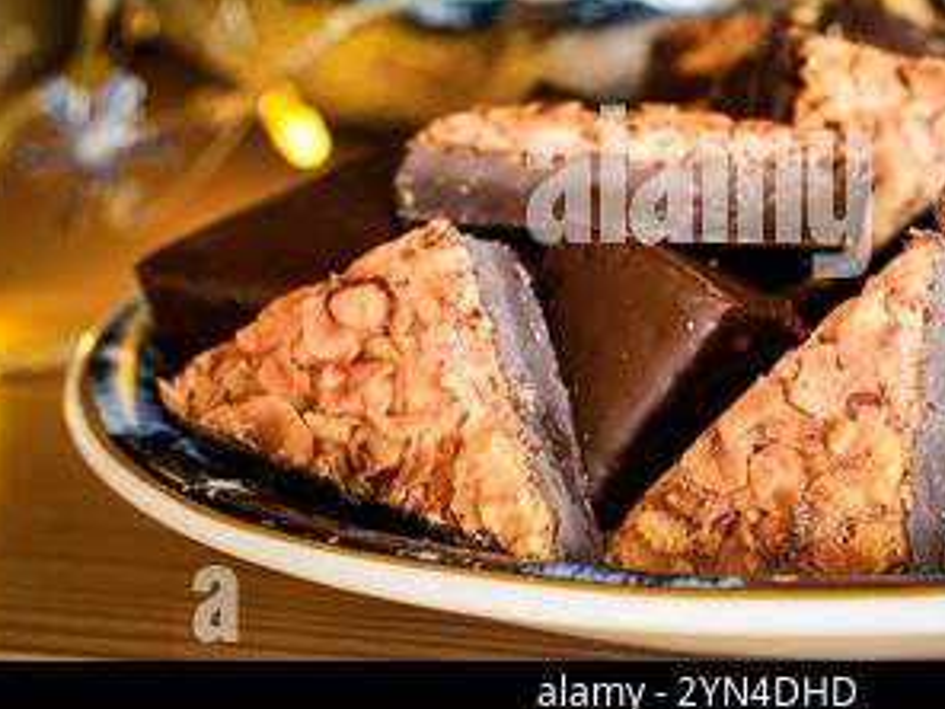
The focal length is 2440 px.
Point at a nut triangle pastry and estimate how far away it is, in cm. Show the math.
Position in the image: (410, 394)
Opposite edges: (237, 333), (579, 458)
Span in pixels = sqrt((579 - 237)^2 + (458 - 333)^2) = 364 px
True span ≈ 4.3 cm
Depth = focal length * true span / span in pixels = 2440 * 4.3 / 364 = 28.8 cm
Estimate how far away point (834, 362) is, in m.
0.280
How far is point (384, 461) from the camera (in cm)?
28.4
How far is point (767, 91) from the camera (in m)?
0.330
